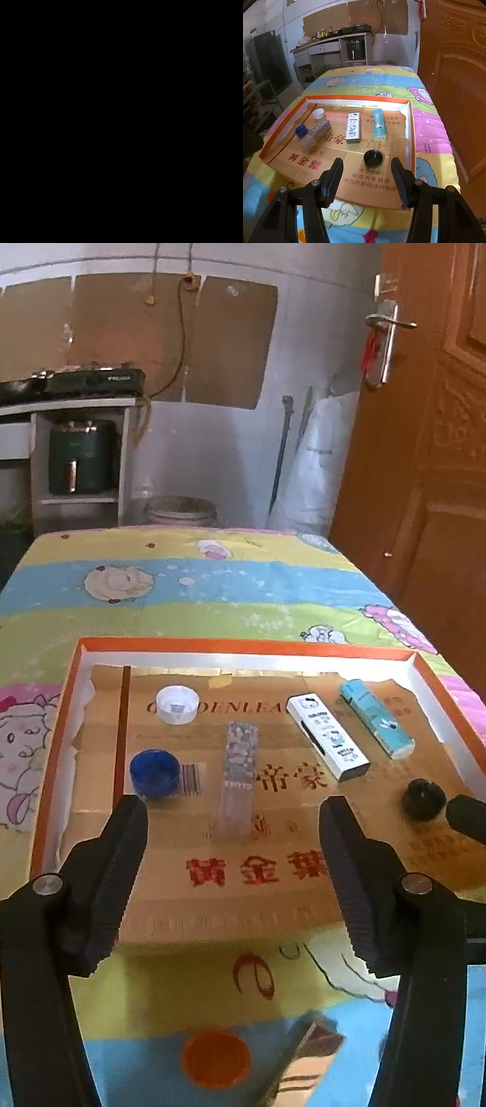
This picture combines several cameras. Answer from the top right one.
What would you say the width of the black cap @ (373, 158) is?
I'd say 3.1 centimetres.
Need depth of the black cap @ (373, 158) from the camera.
Depth: 17.6 centimetres.
